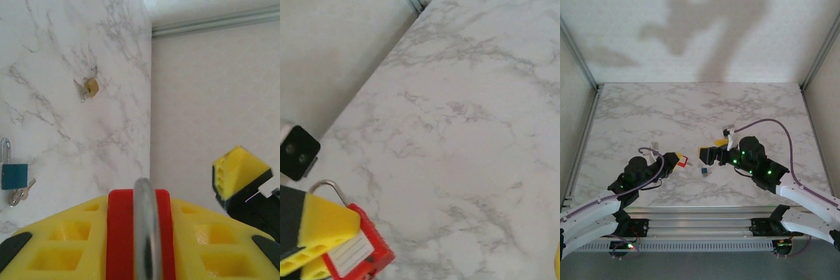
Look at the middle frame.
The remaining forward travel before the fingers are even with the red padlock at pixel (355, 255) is 7.0 centimeters.
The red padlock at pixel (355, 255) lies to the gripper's left.
